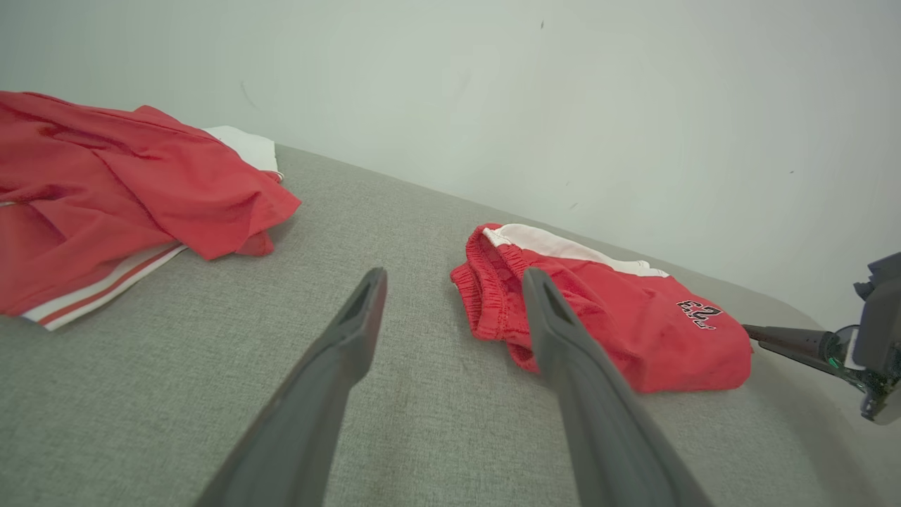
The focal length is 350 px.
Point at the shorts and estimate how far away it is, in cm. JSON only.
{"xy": [453, 275], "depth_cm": 27.2}
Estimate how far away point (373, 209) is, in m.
0.346
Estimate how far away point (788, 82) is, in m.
0.542
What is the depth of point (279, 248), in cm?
25.7
